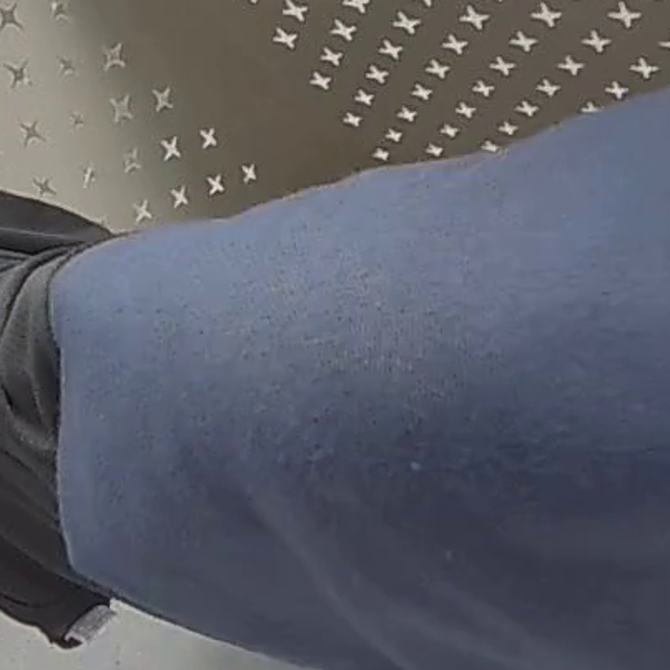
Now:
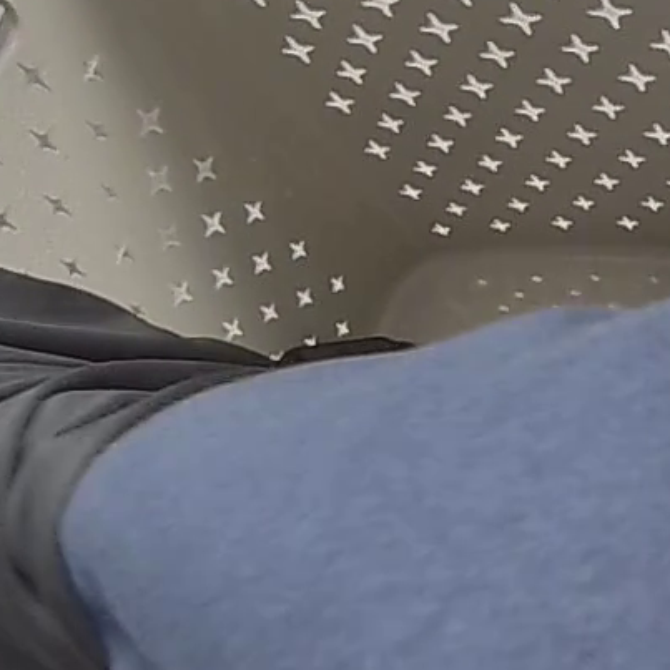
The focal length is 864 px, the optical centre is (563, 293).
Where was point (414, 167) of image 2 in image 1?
[354, 96]
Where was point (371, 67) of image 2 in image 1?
[312, 5]
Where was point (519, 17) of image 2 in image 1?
out of view
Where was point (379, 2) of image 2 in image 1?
out of view
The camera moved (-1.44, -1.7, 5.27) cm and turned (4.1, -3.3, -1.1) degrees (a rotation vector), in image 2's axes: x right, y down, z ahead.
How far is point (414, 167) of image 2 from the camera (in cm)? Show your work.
In image 1: (354, 96)
Lens distortion: small
Corrected for the turn = (354, 96) rotated by (-4.1, 3.3, 1.1) degrees = (412, 159)
Disparity in y = 159 - 167 = -8 px, too small to triangulate
Depth: about 46.8 cm
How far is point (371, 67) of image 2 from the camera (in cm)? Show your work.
In image 1: (312, 5)
Lens distortion: too large to triangulate
Depth: about 39.9 cm
